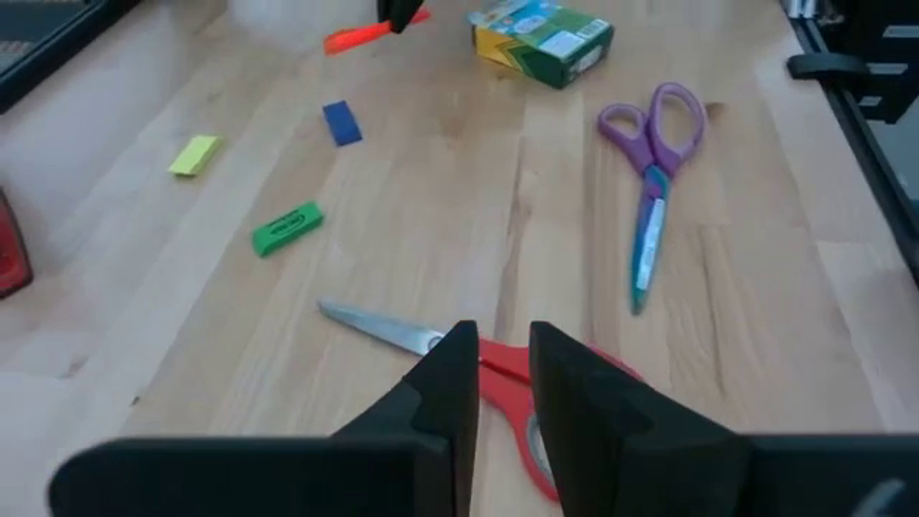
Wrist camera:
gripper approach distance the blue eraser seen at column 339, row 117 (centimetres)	30.4
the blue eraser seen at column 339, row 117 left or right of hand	left
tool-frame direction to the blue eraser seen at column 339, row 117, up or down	up
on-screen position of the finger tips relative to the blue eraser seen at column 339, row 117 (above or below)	below
